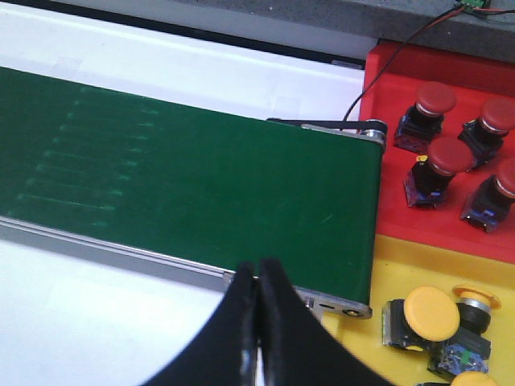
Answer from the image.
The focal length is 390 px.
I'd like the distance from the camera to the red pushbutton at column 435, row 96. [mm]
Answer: 373 mm.
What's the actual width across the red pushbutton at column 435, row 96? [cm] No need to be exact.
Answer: 4 cm.
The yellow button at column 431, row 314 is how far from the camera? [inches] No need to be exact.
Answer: 11 in.
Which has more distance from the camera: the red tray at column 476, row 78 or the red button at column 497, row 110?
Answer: The red tray.
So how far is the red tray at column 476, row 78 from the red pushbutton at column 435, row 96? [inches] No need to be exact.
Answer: 5 in.
